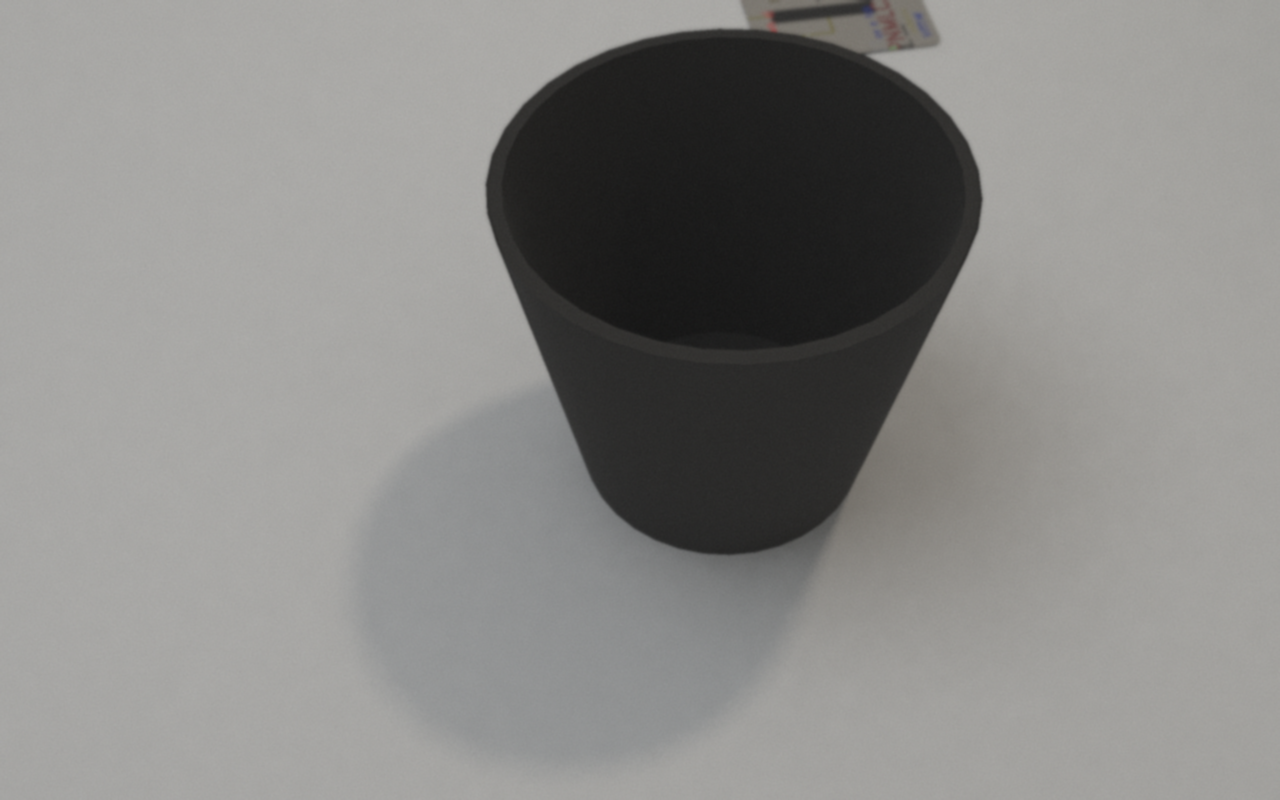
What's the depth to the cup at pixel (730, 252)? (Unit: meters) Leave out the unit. 0.308
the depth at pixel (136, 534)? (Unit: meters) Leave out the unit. 0.295
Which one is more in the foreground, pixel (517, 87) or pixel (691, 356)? pixel (691, 356)
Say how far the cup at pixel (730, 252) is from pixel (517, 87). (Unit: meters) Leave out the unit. 0.114
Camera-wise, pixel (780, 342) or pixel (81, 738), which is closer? pixel (81, 738)
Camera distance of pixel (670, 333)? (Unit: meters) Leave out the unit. 0.320
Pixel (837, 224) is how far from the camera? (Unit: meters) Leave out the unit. 0.291
